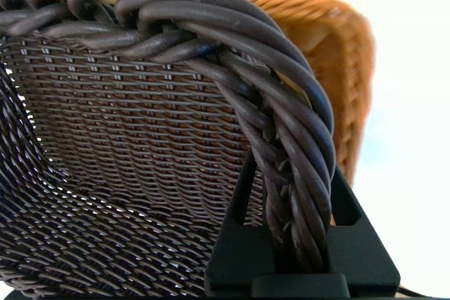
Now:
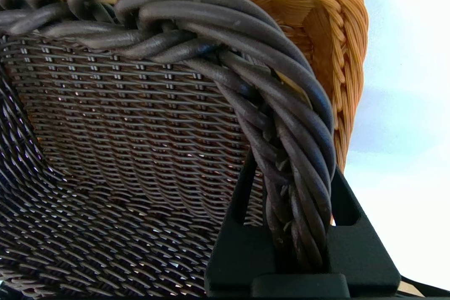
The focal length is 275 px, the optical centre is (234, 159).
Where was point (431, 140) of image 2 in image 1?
[427, 150]
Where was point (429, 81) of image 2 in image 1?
[422, 95]
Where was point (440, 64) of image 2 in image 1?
[431, 79]
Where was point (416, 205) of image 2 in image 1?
[416, 214]
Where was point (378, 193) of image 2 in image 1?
[379, 203]
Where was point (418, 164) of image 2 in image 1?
[416, 173]
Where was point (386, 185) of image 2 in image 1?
[387, 195]
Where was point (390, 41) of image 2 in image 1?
[386, 59]
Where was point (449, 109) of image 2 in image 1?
[442, 120]
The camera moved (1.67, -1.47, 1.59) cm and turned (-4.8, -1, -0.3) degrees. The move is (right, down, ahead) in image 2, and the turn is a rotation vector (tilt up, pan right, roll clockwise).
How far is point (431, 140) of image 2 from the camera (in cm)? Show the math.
Same point in image 1: (427, 150)
Lens distortion: too large to triangulate
Estimated depth ≈ 32.2 cm
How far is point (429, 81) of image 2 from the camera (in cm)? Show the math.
Same point in image 1: (422, 95)
Lens distortion: too large to triangulate
Estimated depth ≈ 28.5 cm
